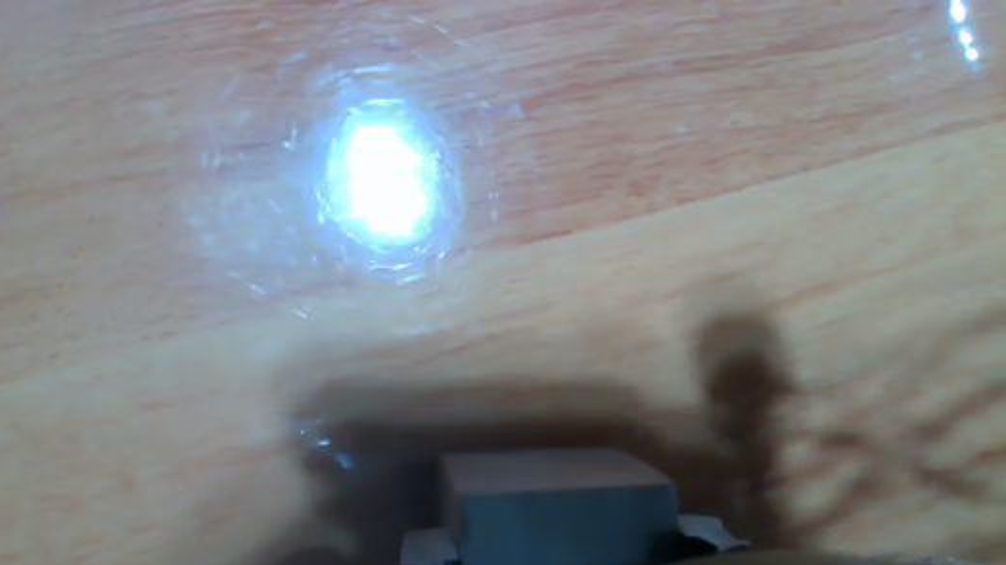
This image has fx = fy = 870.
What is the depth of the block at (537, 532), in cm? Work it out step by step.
True size ≈ 4.6 cm
Endpoints: (450, 535), (676, 528)
Size in the image = √((676 - 450)² + (535 - 528)²) = 226 px
Depth = focal length × true size / size in the image = 870 × 4.6 / 226 = 17.7 cm
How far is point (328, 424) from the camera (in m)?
0.237
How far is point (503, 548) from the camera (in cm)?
17.4
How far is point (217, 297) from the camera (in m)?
0.233
